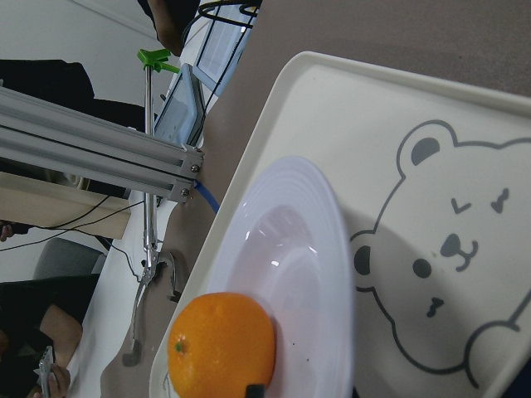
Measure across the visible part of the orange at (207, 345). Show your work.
True size ≈ 5.8 cm
Edge pixels: (168, 345), (274, 345)
Apparent size = 274 - 168 = 106 px
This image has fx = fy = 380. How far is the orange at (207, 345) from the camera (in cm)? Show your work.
Depth = focal length * true size / apparent size = 380 * 5.8 / 106 = 20.8 cm
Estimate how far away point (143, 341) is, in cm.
47.6
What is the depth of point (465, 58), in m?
0.200
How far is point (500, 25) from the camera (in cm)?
18.8
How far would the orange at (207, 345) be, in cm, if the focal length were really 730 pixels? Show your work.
Depth = focal length * true size / apparent size = 730 * 5.8 / 106 = 39.9 cm
